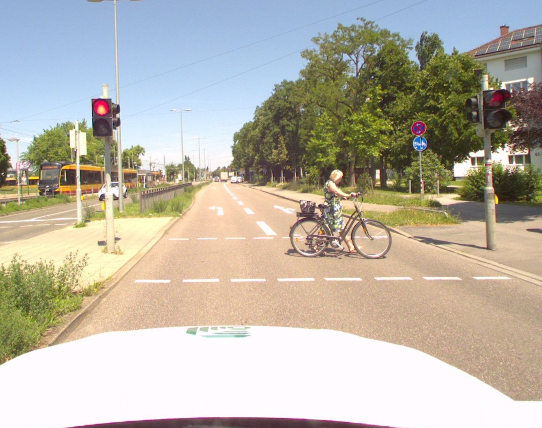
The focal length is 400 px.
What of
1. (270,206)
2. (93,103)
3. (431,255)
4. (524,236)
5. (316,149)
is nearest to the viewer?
(93,103)

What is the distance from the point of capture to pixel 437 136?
2878cm

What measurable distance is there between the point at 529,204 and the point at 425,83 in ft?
58.3

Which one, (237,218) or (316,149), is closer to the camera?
(237,218)

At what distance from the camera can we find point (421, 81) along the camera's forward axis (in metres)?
31.6

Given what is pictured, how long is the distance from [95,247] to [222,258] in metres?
2.90

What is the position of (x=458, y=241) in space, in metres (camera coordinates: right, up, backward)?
(3.91, -0.53, -9.39)

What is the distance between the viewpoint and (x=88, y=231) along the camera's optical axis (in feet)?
34.7

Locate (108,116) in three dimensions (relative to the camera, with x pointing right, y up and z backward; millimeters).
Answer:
(-3144, 1832, -7097)

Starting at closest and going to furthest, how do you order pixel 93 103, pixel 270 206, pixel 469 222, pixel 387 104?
pixel 93 103 → pixel 469 222 → pixel 270 206 → pixel 387 104

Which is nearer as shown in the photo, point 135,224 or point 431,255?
point 431,255

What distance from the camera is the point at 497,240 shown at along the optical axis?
9.40 meters

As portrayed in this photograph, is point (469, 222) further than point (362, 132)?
No

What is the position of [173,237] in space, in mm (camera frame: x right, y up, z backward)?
(-2512, -587, -9822)

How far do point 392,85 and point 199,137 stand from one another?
39352 mm

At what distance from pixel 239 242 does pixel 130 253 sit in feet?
8.46

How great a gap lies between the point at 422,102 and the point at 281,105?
96.5 feet

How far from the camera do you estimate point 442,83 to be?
30493mm

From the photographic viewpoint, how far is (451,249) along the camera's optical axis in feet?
28.5

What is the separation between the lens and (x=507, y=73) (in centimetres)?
4754

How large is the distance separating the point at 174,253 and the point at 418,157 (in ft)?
84.3

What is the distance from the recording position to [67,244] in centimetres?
831

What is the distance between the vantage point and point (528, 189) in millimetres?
20006
